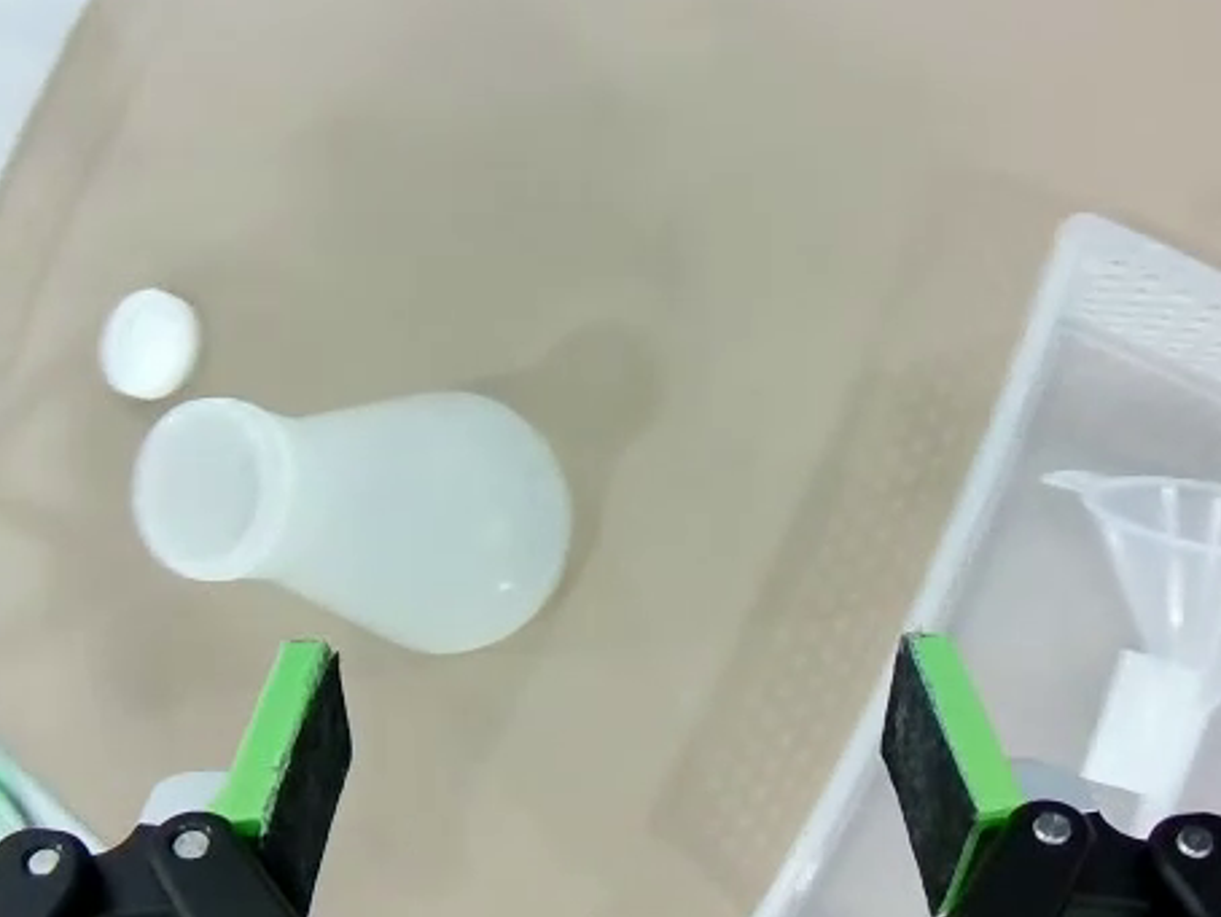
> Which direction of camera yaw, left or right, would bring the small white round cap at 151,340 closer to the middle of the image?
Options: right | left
left
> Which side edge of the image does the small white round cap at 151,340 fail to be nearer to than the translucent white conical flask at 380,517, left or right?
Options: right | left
right
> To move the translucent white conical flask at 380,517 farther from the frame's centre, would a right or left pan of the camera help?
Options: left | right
right
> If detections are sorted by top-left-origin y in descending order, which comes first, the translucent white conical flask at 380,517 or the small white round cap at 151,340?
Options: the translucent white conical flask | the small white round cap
the translucent white conical flask
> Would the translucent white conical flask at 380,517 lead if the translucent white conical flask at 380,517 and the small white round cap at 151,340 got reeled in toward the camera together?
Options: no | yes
yes
